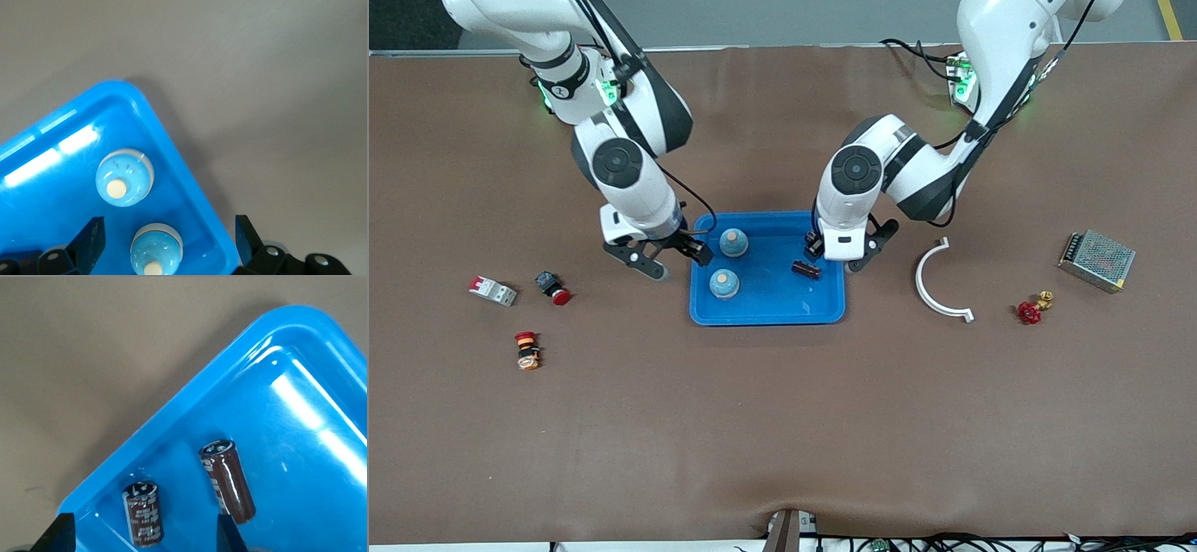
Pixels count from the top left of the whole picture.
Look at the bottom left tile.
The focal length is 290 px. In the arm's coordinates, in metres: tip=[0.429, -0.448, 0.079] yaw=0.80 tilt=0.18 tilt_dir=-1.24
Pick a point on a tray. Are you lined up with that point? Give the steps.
Tray: at (169, 428)
Where the gripper would land: (159, 473)
Offset right in the picture ≈ 0.011 m
Offset up in the picture ≈ 0.047 m
Picture right, in the arm's axes = (cos(yaw), sin(yaw)) = (cos(0.80), sin(0.80)) = (0.697, 0.717)
Picture up, in the arm's axes = (-sin(yaw), cos(yaw)) = (-0.717, 0.697)
Move = offset right · picture right + offset up · picture up = 0.011 · (0.697, 0.717) + 0.047 · (-0.717, 0.697) = (-0.026, 0.041) m
New position = tip + move = (0.429, -0.448) + (-0.026, 0.041) = (0.403, -0.407) m
Distance to move = √((-0.026)² + 0.041²) = 0.049 m
Lined up (within 0.02 m)? 0.049 ≥ 0.02, so no
